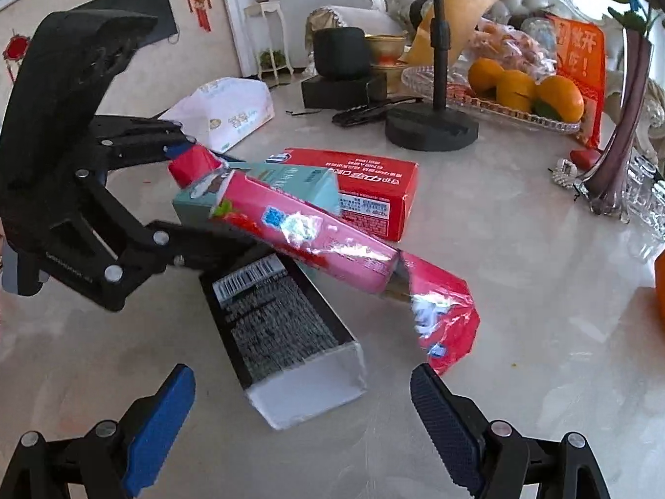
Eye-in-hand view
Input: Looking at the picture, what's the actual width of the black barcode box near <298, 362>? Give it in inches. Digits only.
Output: 1.5
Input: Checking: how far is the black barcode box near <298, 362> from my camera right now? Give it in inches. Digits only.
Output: 3.7
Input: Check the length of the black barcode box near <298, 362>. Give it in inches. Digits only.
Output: 2.9
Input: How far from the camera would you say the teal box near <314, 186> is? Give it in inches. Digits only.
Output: 5.5
